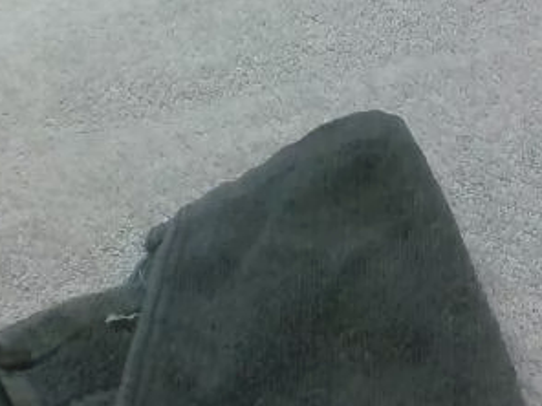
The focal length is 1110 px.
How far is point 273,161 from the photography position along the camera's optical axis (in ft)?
1.033

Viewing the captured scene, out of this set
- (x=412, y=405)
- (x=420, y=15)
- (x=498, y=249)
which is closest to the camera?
(x=412, y=405)

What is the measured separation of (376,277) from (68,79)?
0.567ft

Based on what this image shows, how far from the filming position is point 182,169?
0.368 m

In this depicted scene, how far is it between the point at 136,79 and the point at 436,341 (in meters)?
0.176

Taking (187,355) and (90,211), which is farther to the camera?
(90,211)

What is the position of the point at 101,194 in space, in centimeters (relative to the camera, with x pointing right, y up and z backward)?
(-5.5, 0.3, -36.9)

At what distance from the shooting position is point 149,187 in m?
0.366

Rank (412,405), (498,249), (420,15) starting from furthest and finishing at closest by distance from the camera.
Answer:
(420,15) → (498,249) → (412,405)

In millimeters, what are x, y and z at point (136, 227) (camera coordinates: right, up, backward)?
(-42, -8, -356)

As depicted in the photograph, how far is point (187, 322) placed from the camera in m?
0.284

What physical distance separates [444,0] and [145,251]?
148 millimetres

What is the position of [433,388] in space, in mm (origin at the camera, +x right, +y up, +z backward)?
(38, -44, -261)

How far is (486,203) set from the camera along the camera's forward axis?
0.331 metres

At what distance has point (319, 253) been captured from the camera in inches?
11.36

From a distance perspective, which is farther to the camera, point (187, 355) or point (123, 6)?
point (123, 6)

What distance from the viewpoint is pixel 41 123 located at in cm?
39.8

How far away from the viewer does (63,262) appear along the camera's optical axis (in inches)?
13.88

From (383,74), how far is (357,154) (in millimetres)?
81

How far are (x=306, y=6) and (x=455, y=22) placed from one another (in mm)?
56

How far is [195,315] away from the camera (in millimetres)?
285

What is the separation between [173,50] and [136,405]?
0.564 ft
